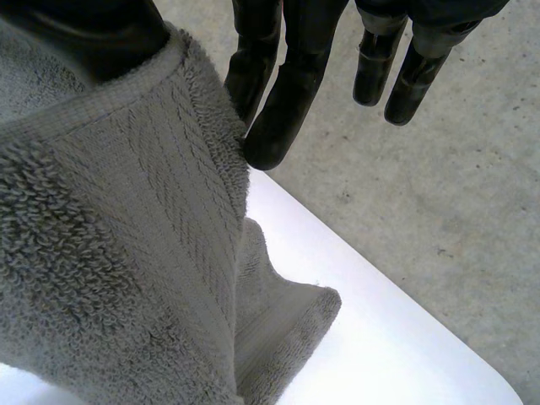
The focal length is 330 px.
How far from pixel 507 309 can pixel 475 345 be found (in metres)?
0.089

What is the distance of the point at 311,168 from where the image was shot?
71.5 cm

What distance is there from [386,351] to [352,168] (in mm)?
355

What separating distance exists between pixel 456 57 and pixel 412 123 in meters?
0.130

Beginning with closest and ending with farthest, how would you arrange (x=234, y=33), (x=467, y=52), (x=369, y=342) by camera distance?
(x=369, y=342)
(x=467, y=52)
(x=234, y=33)

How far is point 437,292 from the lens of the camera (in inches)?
24.59

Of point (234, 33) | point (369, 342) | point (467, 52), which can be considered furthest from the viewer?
point (234, 33)

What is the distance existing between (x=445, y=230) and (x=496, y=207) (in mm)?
89

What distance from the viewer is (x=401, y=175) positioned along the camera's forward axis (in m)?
0.636

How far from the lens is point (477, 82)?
1.864ft

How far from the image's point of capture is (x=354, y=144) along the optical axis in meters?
0.670

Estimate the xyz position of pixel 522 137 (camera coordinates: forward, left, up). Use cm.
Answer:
(54.6, -42.5, 10.3)

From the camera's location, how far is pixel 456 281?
608 millimetres

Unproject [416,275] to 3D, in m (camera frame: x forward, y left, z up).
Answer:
(0.639, -0.288, -0.146)

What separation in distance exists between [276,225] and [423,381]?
0.305 m

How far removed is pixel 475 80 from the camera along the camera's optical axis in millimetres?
568

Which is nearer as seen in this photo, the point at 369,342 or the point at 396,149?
the point at 369,342

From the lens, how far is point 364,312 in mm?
500

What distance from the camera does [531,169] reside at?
21.42 inches

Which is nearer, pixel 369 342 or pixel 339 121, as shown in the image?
pixel 369 342

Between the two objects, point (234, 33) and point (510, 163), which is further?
point (234, 33)

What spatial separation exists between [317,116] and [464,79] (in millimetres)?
271

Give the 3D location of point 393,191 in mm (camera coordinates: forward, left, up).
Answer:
(645, -246, 17)
